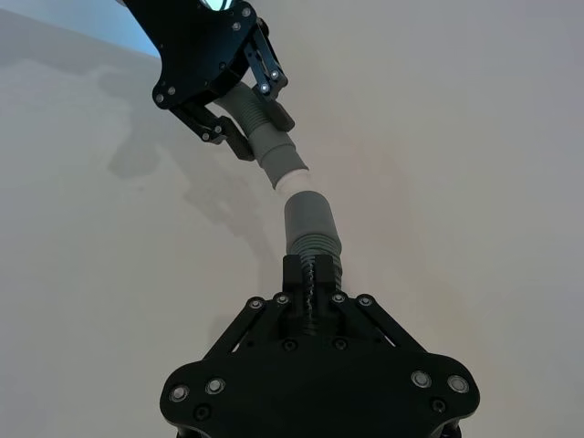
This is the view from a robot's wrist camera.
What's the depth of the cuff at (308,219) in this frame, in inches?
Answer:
7.3
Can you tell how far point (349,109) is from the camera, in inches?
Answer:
19.4
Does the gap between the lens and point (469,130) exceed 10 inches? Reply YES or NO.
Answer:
YES
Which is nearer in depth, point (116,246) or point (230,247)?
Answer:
point (116,246)
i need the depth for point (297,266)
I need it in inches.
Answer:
6.4
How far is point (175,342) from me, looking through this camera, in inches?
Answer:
12.4
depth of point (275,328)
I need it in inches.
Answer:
5.6
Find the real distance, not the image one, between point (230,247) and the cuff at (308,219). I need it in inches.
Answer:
9.6
